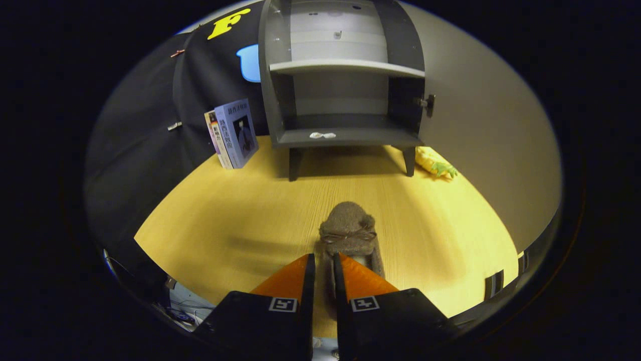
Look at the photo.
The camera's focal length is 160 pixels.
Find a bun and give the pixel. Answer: This image doesn't seem to have a bun in it.
Point 297,117: how much farther than point 299,287? Answer: How much farther point 297,117 is than point 299,287 from the camera: 46cm.
